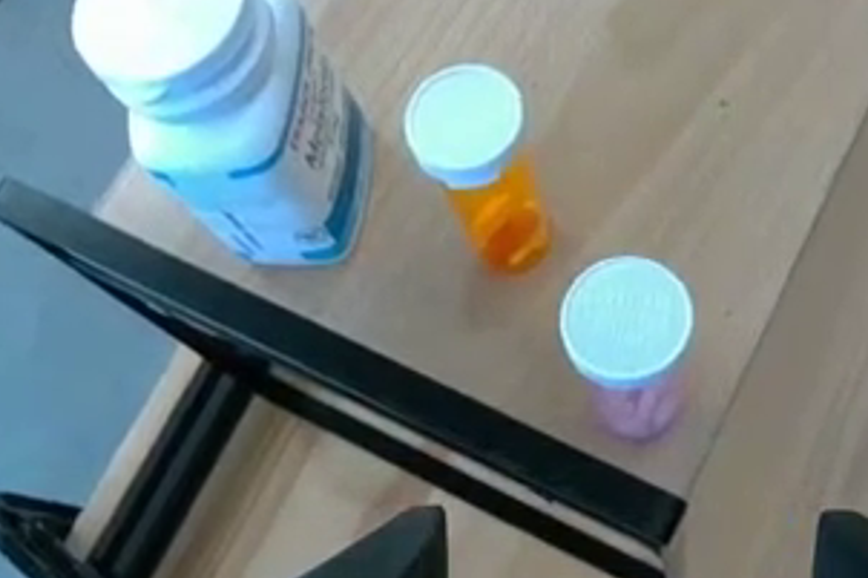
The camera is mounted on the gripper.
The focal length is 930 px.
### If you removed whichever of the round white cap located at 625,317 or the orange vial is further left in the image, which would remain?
the round white cap

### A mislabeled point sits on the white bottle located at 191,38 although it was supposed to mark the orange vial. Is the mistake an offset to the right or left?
left

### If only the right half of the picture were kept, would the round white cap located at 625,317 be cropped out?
no

